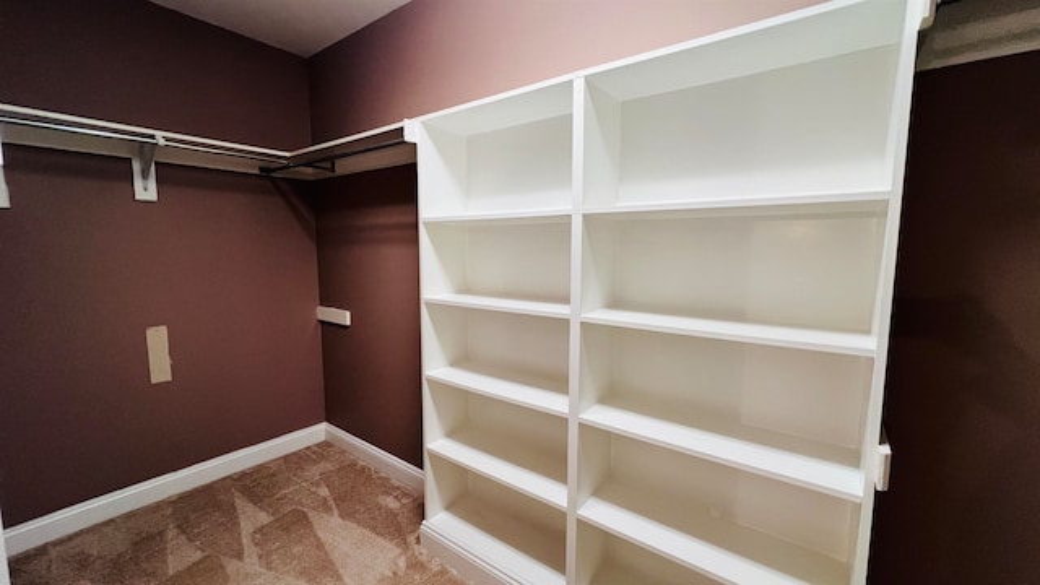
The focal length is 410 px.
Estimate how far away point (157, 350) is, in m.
2.229
